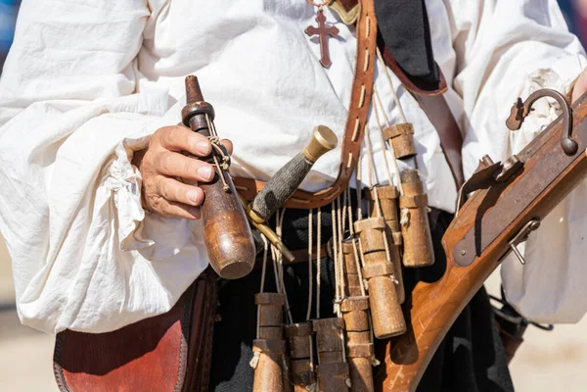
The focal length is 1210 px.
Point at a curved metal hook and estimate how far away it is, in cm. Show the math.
Pixel: (525, 111)
Edges: (516, 101), (578, 144)
Span in pixels = sqrt((578 - 516)**2 + (144 - 101)**2) = 75 px
Real span ~ 7.5 cm
Distance from the camera = focal length * real span / span in pixels = 1210 * 7.5 / 75 = 121.0 cm
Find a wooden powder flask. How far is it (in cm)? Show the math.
Pixel: (219, 199)
Edges: (190, 75), (239, 277)
Span in pixels = sqrt((239 - 190)**2 + (277 - 75)**2) = 208 px
Real span ~ 17.6 cm
Distance from the camera = focal length * real span / span in pixels = 1210 * 17.6 / 208 = 102.4 cm
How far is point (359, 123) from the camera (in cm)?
126.1
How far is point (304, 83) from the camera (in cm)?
123.5
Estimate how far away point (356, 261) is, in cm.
122.9
